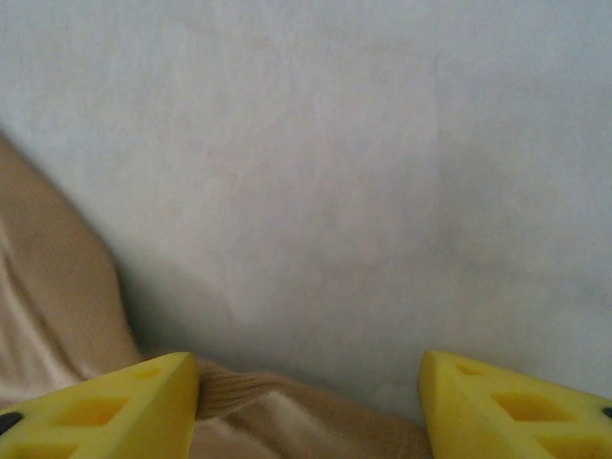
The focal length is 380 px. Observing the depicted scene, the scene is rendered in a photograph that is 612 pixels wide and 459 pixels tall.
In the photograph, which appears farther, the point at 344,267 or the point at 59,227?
the point at 59,227

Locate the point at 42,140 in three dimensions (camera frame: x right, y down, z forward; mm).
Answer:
(-88, -31, 126)

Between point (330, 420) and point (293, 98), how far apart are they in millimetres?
83

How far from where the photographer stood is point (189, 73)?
106mm

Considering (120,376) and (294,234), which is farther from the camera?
(294,234)

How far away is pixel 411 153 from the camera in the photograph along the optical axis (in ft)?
0.295

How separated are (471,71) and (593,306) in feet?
0.192

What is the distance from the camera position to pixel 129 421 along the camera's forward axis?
62 millimetres

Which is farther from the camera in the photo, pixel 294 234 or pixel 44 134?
pixel 44 134

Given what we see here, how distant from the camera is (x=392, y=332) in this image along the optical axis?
0.313ft

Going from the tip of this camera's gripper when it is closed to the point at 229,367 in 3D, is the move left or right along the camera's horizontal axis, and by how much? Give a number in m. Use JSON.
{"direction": "left", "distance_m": 0.023}

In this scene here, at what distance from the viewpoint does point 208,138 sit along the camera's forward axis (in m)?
0.106

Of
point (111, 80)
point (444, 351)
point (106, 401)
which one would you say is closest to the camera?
point (106, 401)

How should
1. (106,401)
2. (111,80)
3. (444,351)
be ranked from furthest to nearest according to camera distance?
(111,80), (444,351), (106,401)

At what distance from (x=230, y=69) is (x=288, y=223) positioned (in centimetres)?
4.5

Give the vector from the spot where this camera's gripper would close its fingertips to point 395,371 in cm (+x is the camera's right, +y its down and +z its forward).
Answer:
(2.3, 0.1, 0.3)

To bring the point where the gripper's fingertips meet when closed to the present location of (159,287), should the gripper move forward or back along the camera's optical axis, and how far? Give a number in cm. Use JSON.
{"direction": "forward", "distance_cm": 2.4}

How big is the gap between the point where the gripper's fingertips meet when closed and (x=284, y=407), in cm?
1.4

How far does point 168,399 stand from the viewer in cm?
7.7

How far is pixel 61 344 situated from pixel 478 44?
0.143 metres

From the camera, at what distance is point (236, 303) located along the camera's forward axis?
0.356 ft

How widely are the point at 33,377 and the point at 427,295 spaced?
127 millimetres

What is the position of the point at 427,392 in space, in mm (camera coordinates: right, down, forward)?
(30, 38, 88)

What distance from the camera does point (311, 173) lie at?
9.8cm

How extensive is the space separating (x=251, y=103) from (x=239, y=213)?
0.030 meters

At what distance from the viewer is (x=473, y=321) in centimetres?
8.9

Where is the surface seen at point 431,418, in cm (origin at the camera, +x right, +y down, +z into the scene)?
(3.0, 4.3, 8.6)
